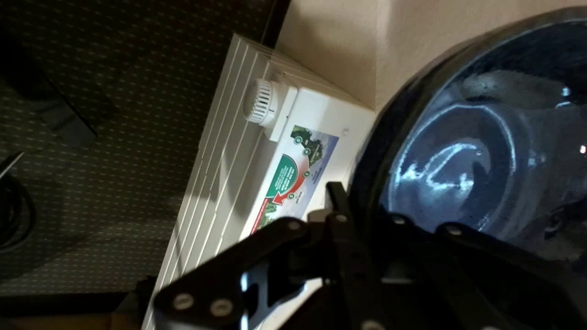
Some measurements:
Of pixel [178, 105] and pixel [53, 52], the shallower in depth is pixel [53, 52].
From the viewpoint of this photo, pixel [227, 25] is 961 mm away.
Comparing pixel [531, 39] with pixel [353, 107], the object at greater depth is pixel [353, 107].
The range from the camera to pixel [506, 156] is 183 mm.
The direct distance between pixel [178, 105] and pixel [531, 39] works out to 1003 mm.
